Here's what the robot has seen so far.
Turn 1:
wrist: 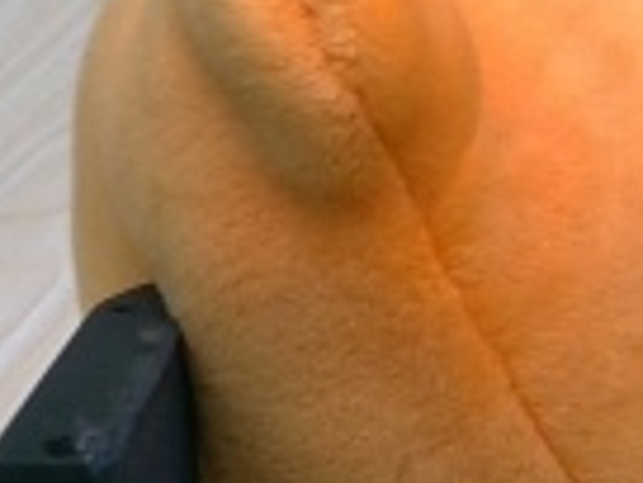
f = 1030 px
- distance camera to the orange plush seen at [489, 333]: 3 in
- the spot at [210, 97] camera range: 3 in
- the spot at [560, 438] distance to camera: 3 in
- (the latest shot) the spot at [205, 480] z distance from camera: 4 in
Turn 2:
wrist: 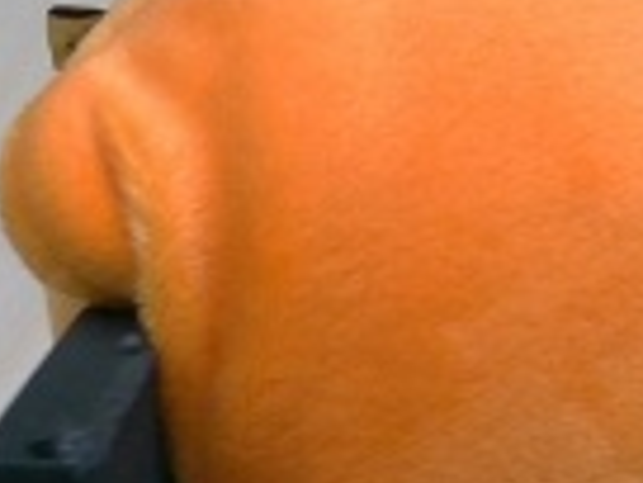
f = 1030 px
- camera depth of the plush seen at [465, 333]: 3 in
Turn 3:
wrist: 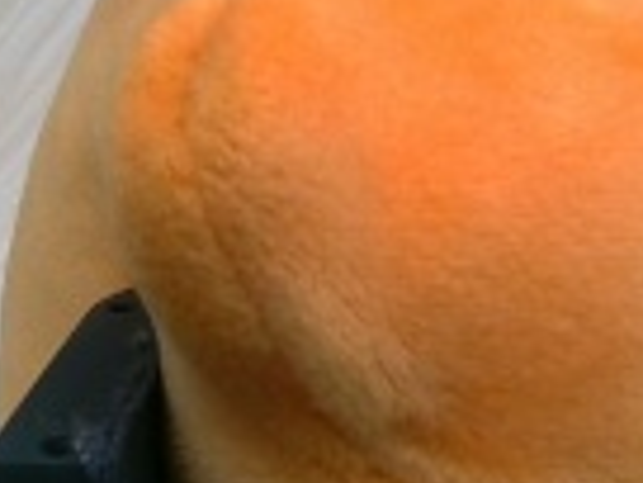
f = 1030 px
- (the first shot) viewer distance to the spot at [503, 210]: 3 in
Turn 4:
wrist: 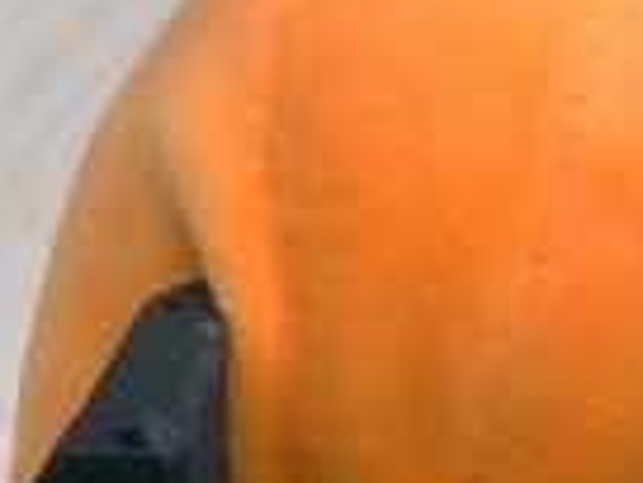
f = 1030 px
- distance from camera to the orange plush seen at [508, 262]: 3 in
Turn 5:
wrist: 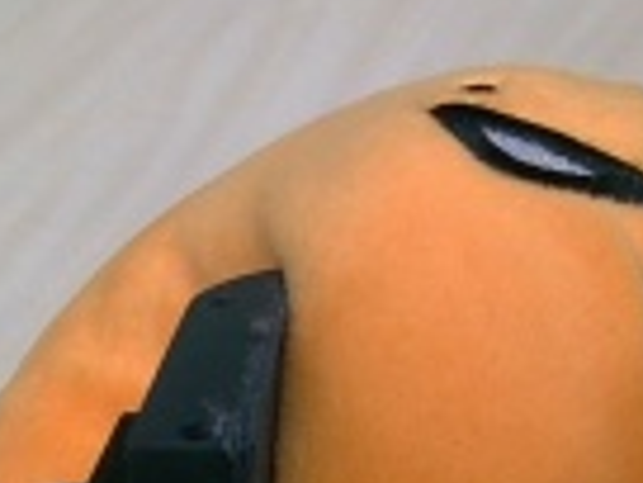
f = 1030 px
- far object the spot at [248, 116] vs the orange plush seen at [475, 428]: the spot at [248, 116]
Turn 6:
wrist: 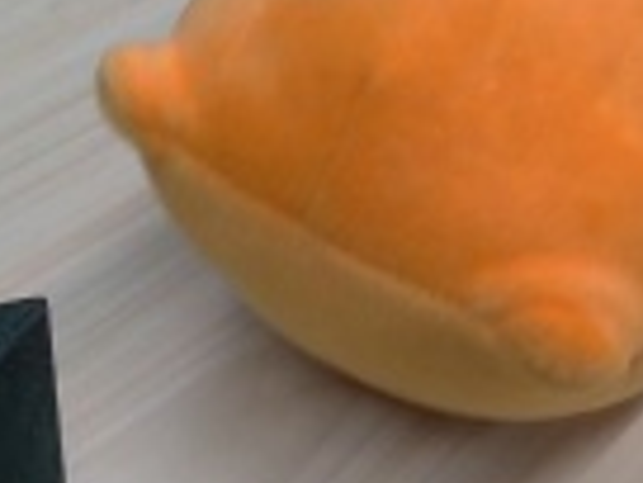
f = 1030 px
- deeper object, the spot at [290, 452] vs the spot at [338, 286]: the spot at [290, 452]
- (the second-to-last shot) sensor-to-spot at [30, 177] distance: 12 in
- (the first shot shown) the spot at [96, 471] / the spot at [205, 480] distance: 1 in
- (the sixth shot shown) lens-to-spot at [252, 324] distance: 10 in
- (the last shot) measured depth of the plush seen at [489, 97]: 6 in
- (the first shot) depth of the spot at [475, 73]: 3 in
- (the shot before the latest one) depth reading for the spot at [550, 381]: 3 in
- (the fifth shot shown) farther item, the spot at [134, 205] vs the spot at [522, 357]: the spot at [134, 205]
